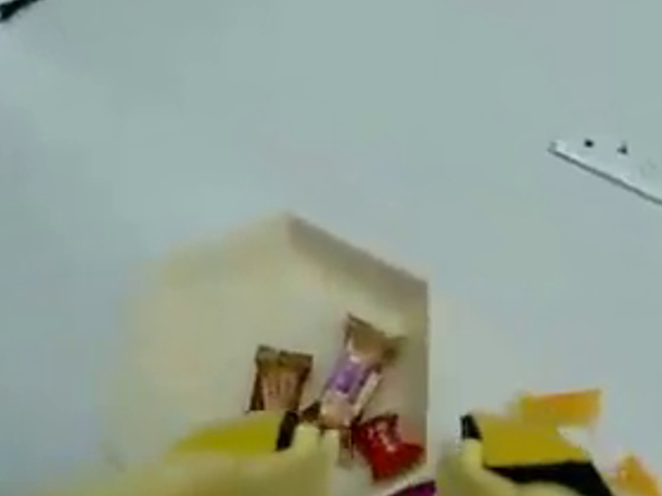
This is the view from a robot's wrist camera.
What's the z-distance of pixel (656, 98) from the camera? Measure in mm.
It's 408 mm away.
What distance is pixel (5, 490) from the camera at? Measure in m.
0.271 m or so.
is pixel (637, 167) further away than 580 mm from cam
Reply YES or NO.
NO
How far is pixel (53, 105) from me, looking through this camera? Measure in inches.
Looks like 21.0 in.
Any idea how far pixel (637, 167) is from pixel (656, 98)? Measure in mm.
I'd say 115 mm.
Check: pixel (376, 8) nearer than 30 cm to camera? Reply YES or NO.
NO
